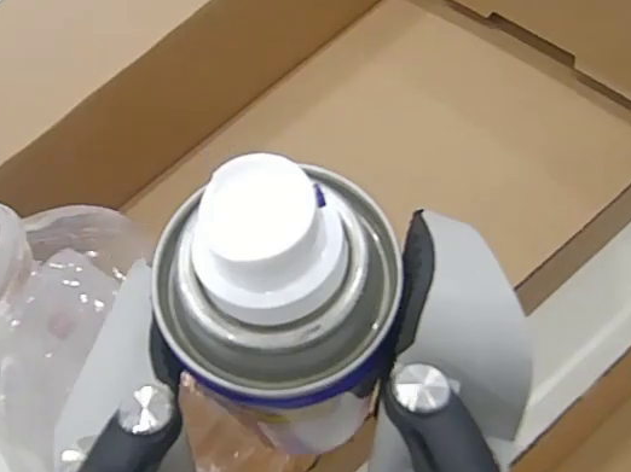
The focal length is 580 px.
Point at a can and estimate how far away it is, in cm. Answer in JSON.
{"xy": [278, 279], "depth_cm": 8.9}
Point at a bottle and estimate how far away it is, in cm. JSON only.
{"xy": [10, 297], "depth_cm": 12.5}
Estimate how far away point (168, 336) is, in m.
0.098
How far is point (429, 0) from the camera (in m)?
0.350
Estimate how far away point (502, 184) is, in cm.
28.3
